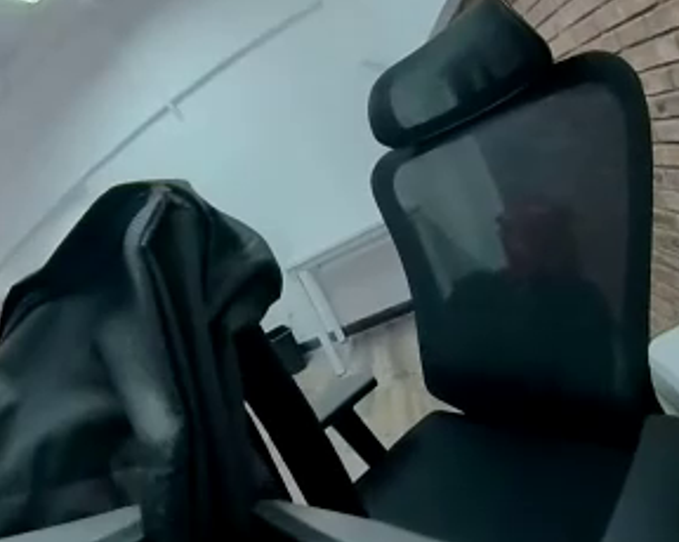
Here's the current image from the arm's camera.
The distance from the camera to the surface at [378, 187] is 803 millimetres.
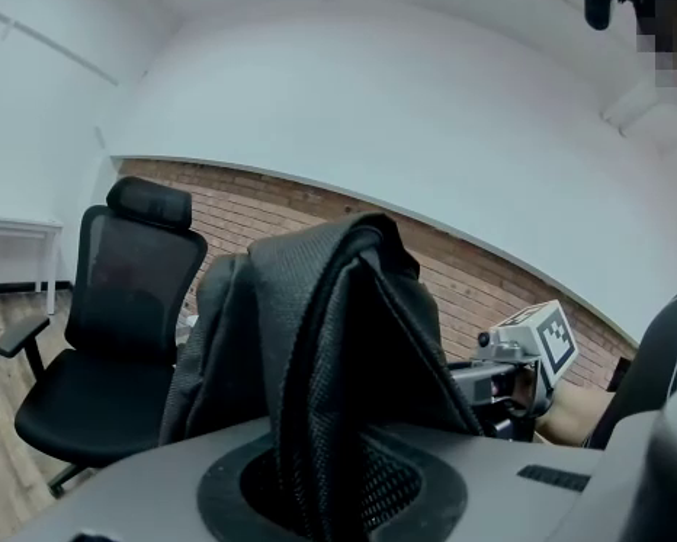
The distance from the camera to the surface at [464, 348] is 1011 millimetres.
